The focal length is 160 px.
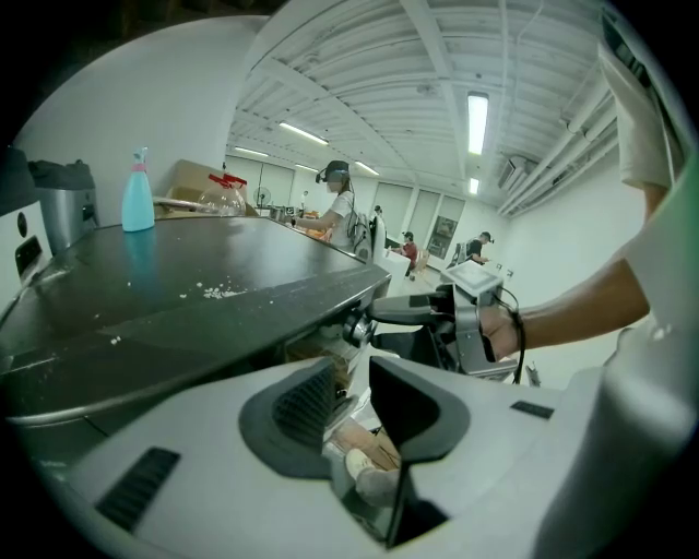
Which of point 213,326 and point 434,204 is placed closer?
point 213,326

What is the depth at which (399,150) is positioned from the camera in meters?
3.27

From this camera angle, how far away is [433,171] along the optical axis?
375.4 cm

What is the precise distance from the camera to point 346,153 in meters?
4.09

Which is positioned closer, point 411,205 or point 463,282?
point 463,282

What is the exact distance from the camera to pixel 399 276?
3.14m

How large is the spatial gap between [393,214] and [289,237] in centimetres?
557.5

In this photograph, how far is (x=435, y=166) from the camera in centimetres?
340.7

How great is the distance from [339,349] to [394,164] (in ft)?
17.28

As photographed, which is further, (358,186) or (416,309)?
(358,186)

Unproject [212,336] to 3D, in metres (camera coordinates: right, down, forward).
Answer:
(-0.097, 0.042, 0.091)

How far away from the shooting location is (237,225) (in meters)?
0.38

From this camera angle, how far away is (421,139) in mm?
2445

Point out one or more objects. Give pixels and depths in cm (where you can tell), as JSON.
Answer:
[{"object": "blue spray bottle", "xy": [139, 193]}, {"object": "dial", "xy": [354, 324], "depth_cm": 21.4}]

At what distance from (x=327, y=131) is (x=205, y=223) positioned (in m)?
4.12

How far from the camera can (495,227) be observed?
4144 millimetres

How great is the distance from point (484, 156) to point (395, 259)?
2576 millimetres

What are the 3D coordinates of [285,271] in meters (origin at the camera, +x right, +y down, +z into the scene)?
(-0.088, -0.007, 0.213)
